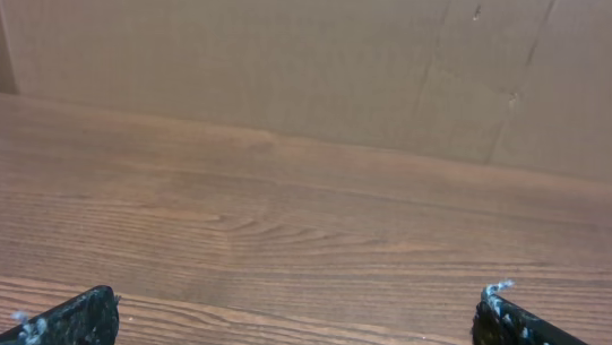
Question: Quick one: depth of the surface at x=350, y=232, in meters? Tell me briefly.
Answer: Measured from the camera, the surface at x=350, y=232 is 0.408 m away.

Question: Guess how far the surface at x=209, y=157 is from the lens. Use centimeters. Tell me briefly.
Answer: The estimated depth of the surface at x=209, y=157 from the camera is 51.6 cm.

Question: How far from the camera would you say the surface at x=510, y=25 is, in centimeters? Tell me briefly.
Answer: Along the camera's viewing axis, the surface at x=510, y=25 is 53.6 cm out.

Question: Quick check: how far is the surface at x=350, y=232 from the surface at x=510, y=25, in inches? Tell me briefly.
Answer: The Euclidean distance from the surface at x=350, y=232 to the surface at x=510, y=25 measures 15.5 in.

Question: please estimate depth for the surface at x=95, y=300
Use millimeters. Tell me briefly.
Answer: Along the camera's viewing axis, the surface at x=95, y=300 is 85 mm out.

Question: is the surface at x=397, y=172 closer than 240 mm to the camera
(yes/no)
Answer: No.

